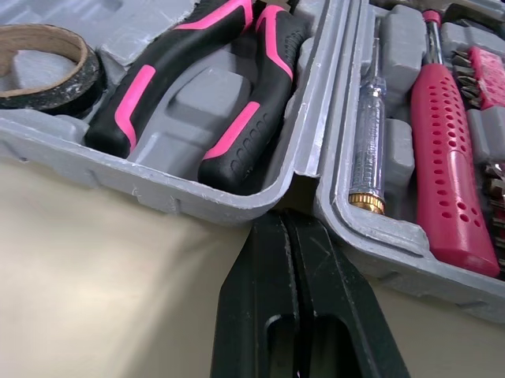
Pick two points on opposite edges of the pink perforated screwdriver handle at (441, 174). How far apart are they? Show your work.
Physical span ≈ 1.9 cm
Edge pixels: (417, 179), (472, 168)
Apparent span = √((472 − 417)² + (179 − 168)²) = 56 px
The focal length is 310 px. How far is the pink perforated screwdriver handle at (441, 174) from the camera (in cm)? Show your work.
Depth = focal length × physical span / apparent span = 310 × 1.9 / 56 = 10.5 cm
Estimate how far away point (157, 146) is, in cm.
10.0
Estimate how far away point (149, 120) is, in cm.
10.1
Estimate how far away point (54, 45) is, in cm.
9.8
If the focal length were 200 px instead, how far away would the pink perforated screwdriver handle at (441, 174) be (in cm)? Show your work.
Depth = focal length × physical span / apparent span = 200 × 1.9 / 56 = 6.8 cm
